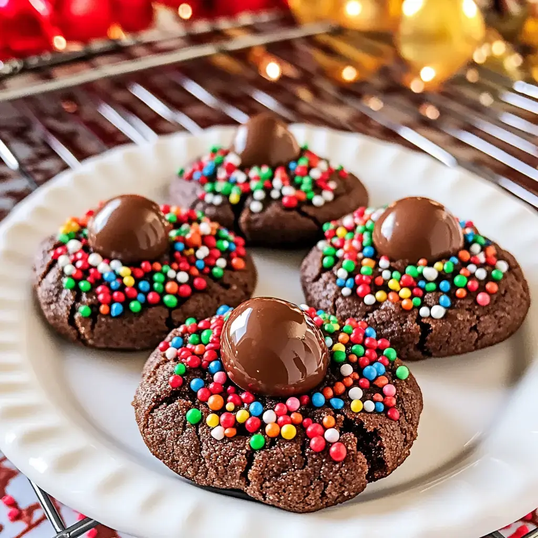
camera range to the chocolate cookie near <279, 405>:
21 centimeters
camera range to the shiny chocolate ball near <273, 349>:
20 centimeters
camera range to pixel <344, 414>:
21 centimeters
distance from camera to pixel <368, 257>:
25 centimeters
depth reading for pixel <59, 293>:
24 centimeters
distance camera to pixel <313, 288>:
25 centimeters
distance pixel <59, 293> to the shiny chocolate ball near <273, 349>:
7 centimeters
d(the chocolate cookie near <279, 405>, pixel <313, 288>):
5 centimeters
